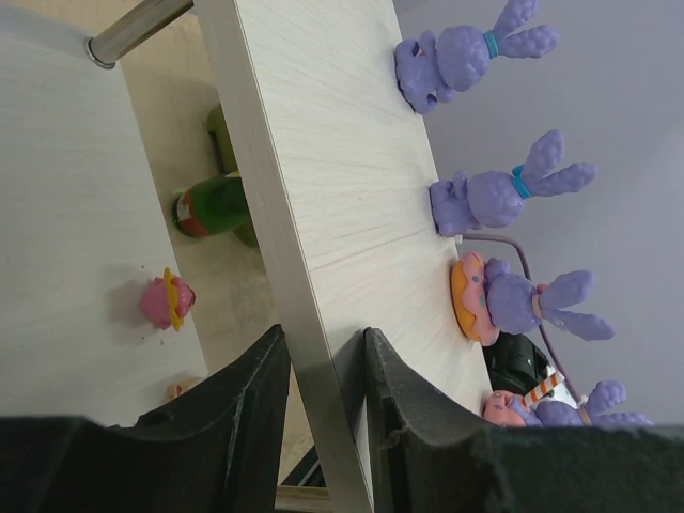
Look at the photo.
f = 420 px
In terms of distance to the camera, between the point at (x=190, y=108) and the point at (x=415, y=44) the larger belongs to the point at (x=190, y=108).
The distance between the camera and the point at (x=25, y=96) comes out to 33.2 centimeters.
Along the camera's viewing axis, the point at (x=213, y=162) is 59.7 centimeters out.
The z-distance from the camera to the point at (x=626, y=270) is 75.4 centimeters.
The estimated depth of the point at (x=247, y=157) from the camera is 13.1 centimeters.
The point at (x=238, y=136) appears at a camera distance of 13.0 centimeters.
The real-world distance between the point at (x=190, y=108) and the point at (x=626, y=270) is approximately 78.5 centimeters.
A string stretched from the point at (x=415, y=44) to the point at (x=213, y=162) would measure 41.3 centimeters.
